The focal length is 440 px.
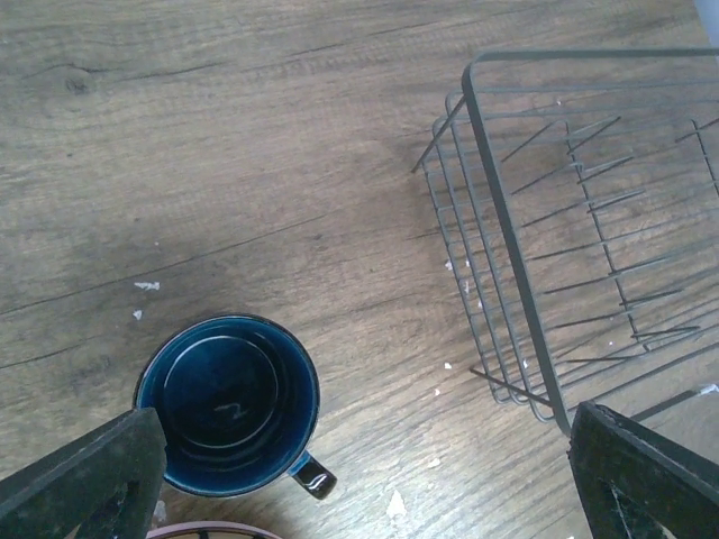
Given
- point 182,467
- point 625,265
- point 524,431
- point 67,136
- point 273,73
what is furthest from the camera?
point 625,265

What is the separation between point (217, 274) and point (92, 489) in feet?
0.80

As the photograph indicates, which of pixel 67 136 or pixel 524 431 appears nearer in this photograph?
pixel 67 136

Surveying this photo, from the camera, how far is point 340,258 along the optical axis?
1.116ft

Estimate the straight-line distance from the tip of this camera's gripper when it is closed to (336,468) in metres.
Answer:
0.24

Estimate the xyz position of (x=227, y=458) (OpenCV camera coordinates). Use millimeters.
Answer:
(-84, 114, 269)

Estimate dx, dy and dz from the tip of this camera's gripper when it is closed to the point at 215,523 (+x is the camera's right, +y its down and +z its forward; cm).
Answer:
(-8.5, 10.8, 15.3)

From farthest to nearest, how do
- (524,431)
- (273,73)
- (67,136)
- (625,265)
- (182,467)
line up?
1. (625,265)
2. (524,431)
3. (273,73)
4. (67,136)
5. (182,467)

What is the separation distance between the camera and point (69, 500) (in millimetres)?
66

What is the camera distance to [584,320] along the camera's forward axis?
1.283ft

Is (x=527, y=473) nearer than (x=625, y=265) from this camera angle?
Yes

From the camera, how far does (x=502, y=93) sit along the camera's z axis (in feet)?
1.41

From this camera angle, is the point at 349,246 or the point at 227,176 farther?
the point at 349,246

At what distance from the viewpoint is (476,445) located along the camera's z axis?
13.96 inches

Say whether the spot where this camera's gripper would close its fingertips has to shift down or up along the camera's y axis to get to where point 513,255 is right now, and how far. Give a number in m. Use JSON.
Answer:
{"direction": "up", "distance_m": 0.045}

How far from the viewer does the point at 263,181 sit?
0.33m

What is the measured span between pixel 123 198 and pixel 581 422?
11.81 inches

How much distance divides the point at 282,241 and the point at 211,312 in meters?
0.07

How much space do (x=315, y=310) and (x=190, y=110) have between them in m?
0.17

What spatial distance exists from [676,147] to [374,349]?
17.72 inches

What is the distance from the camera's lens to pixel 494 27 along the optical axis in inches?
17.36

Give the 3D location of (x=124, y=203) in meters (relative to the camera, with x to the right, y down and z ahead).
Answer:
(-0.160, -0.046, 0.292)

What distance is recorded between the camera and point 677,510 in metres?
0.06

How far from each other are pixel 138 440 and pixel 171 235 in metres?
0.24

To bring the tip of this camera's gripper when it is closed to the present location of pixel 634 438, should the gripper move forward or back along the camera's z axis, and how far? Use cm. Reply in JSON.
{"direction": "back", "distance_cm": 2.1}

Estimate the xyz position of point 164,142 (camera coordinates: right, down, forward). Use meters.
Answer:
(-0.141, -0.093, 0.308)

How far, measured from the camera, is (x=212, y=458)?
0.26 m
